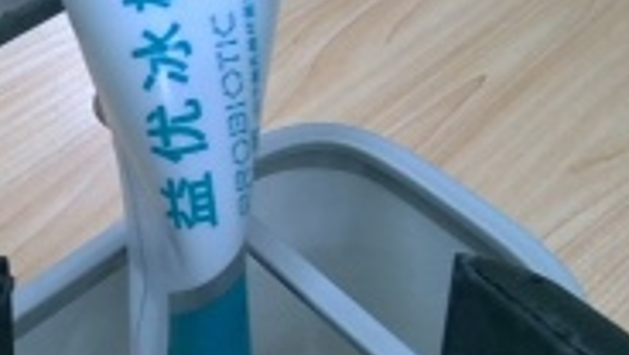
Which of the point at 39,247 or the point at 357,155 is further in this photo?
the point at 39,247

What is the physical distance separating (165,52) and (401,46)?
297 millimetres

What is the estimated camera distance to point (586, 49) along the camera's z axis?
14.79 inches

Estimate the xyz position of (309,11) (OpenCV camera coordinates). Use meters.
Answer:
(-0.005, -0.081, 0.386)

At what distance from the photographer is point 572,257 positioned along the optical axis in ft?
0.952

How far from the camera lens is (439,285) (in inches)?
6.42

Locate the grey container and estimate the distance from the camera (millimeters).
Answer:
[384, 199], 163 millimeters

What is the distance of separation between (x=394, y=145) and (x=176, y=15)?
85 millimetres

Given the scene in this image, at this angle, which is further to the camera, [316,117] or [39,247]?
[316,117]

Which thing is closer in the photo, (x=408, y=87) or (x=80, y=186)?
(x=80, y=186)

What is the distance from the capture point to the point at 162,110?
84 mm

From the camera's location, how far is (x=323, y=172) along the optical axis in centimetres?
16.3

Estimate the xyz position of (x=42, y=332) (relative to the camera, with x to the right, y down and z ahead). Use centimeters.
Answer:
(-5.1, 2.9, 13.2)

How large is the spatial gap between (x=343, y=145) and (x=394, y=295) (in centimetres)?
3.8

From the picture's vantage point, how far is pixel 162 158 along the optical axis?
0.085 meters

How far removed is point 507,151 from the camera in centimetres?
32.6

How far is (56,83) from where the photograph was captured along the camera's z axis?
0.337 meters
